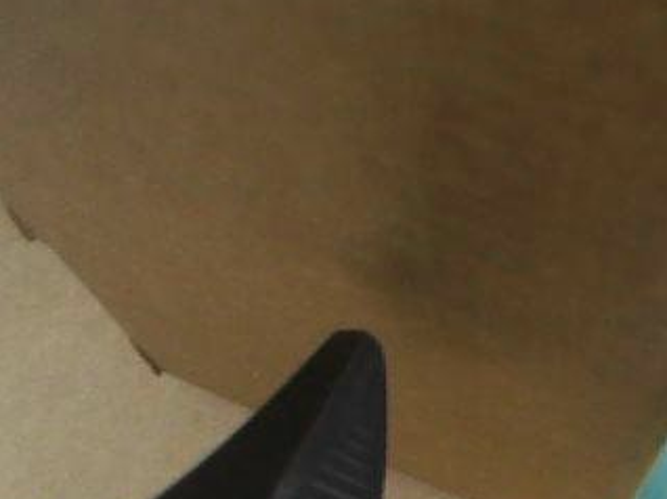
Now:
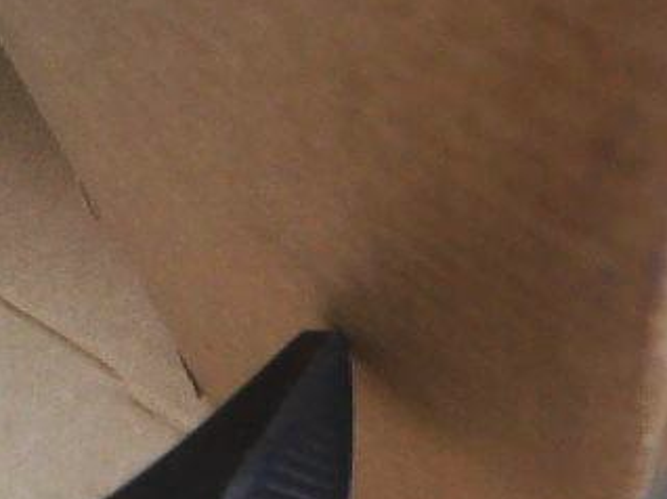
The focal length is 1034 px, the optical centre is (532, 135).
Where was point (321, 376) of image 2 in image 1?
on the gripper
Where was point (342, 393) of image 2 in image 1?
on the gripper
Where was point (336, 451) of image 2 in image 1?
on the gripper
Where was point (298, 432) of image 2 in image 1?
on the gripper
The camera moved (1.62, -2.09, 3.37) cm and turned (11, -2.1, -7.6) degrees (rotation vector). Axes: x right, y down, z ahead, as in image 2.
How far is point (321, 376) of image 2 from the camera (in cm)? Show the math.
Match in image 1: it moves with the camera, so can't triangulate
Depth ≈ 10.5 cm
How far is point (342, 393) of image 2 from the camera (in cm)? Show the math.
Match in image 1: it moves with the camera, so can't triangulate
Depth ≈ 11.3 cm
